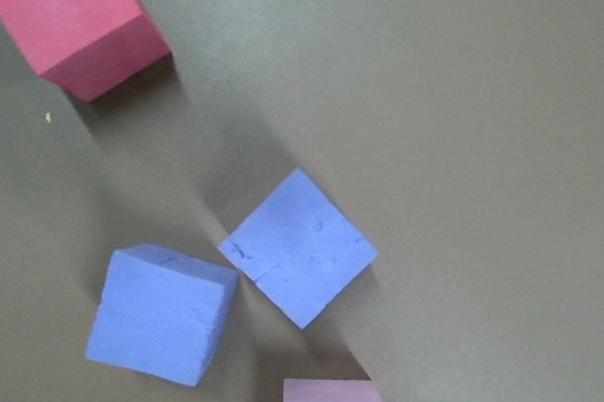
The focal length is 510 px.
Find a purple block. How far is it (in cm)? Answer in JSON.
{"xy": [299, 248], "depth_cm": 26.6}
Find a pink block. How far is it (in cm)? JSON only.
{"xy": [68, 8], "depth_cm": 24.0}
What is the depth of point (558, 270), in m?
0.343
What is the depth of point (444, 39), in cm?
31.6
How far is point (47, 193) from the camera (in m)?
0.306
